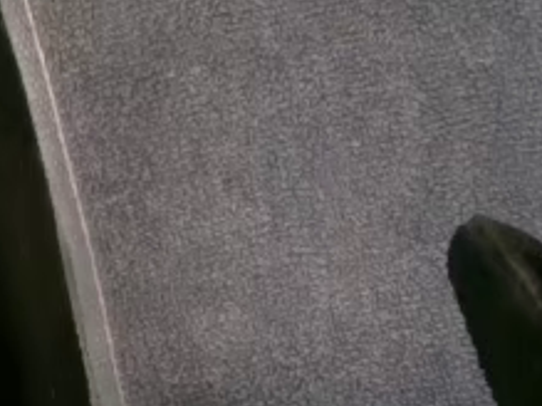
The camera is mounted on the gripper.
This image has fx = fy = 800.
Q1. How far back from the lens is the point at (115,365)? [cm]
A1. 18.9 centimetres

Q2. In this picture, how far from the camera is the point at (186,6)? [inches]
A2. 7.5 inches

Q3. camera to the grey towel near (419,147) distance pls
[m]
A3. 0.200 metres

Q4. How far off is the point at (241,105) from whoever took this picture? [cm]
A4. 19.6 centimetres

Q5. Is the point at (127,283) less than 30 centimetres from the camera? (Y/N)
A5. Y

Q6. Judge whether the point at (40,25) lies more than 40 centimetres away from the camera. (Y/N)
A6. N

